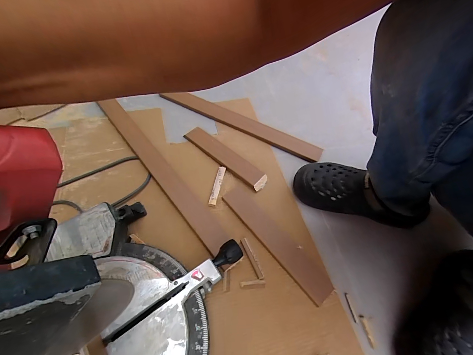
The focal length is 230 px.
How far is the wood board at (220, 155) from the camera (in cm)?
62.8
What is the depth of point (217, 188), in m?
0.576
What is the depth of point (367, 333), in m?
0.431
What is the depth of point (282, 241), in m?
0.517
